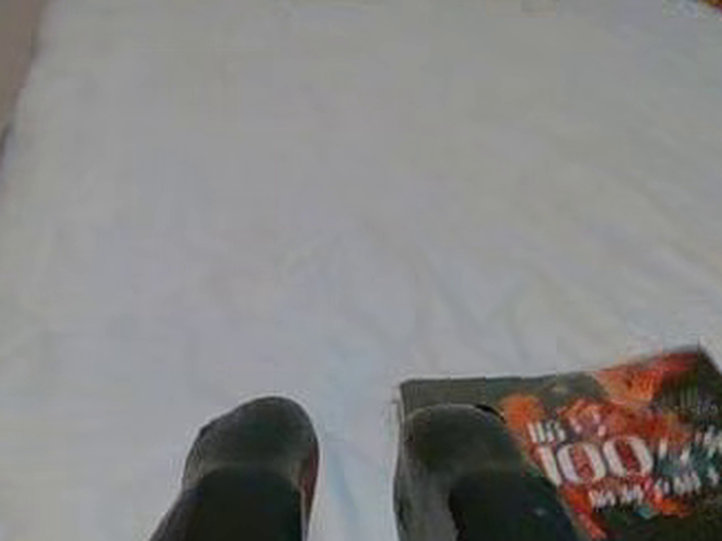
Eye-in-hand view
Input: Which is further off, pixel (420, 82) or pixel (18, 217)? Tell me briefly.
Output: Probably pixel (420, 82).
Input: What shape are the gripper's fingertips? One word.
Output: Rounded
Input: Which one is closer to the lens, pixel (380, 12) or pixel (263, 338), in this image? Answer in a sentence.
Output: It's pixel (263, 338).
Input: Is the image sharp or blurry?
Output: Blurry, with soft detail
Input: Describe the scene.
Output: Two dark gripper fingers reach in from the bottom edge over a wide, pale, slightly wrinkled surface. At the lower right lies a dark, flat item with orange-red patches and white lettering that includes the number 100, partly hidden by the right finger. Most of the surface is otherwise empty.
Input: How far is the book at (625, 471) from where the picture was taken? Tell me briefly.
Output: Estimated at 381 mm.
